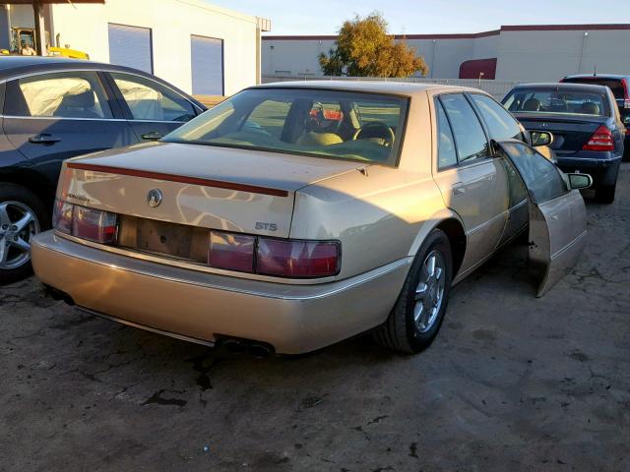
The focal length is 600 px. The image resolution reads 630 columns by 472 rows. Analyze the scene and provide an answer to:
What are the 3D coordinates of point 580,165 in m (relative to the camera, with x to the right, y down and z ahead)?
(3.31, -0.88, 7.54)

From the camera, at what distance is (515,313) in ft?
14.0

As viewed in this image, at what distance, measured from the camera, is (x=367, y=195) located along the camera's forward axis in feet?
9.51

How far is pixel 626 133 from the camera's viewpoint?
11992mm

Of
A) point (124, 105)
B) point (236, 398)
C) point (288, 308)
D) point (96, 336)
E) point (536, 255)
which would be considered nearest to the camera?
point (288, 308)

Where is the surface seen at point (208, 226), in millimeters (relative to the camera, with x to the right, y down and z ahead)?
(-472, -41, 2672)

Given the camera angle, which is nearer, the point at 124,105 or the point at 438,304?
the point at 438,304

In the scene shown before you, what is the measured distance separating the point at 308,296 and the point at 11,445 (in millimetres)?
1424

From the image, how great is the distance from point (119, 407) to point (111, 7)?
2027 cm

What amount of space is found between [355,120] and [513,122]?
6.75 ft

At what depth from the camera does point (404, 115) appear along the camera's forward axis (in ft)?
11.6

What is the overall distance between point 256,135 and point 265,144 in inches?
6.6

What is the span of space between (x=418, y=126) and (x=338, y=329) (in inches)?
54.6

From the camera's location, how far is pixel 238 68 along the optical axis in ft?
92.3

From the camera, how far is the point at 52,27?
1794 cm

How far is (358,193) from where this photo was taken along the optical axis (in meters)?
2.86

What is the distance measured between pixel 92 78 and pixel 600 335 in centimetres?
430

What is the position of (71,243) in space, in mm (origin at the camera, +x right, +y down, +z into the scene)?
(-1248, 38, 3098)

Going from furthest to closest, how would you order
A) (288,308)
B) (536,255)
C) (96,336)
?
(536,255) → (96,336) → (288,308)

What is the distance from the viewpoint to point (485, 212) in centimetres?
411

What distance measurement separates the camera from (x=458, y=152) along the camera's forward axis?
389cm

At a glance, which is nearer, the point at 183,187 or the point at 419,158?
the point at 183,187
